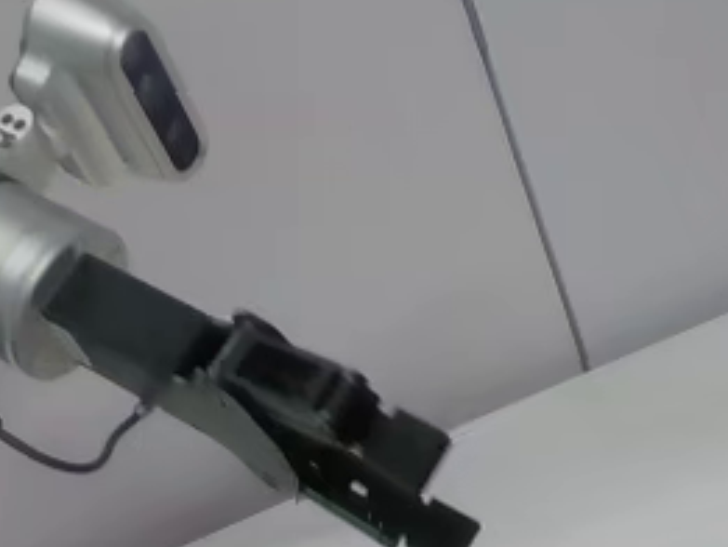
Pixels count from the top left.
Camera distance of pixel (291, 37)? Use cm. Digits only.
85.4

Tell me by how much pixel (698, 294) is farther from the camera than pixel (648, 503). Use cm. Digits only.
21.0

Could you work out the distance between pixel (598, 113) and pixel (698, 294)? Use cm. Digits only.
11.9

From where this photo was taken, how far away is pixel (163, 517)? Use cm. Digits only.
89.1

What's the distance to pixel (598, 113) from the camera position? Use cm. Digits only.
90.2

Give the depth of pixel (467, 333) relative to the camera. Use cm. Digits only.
91.3

